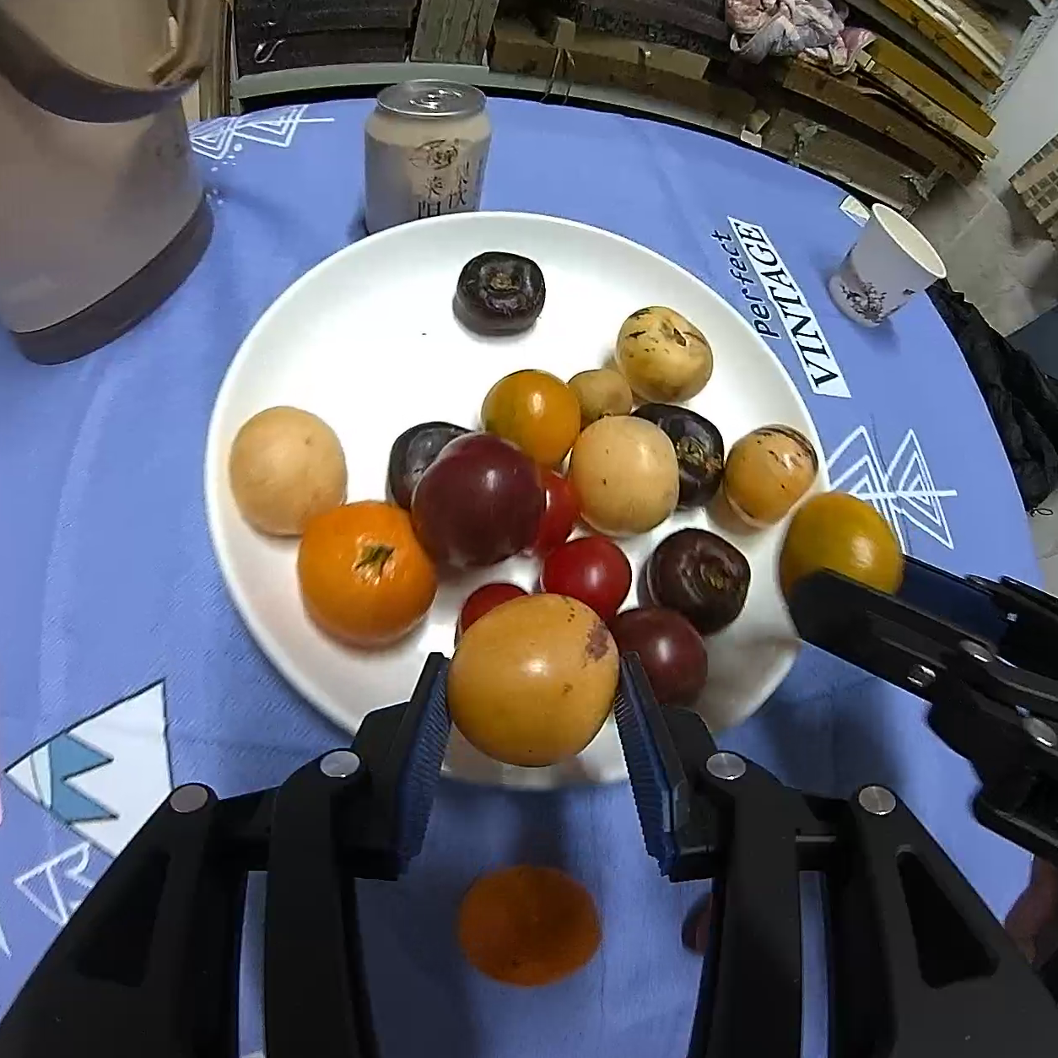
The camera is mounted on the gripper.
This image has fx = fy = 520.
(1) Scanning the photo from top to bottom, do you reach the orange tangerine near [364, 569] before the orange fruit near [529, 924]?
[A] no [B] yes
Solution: [B]
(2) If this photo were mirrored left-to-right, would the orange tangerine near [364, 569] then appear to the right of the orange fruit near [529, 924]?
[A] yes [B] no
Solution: [A]
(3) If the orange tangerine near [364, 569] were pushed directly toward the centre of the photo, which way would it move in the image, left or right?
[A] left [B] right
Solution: [B]
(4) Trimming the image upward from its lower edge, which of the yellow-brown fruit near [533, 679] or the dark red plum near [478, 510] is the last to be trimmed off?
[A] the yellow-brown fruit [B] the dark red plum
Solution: [B]
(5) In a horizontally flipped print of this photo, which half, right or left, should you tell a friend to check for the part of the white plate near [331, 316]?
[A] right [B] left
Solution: [A]
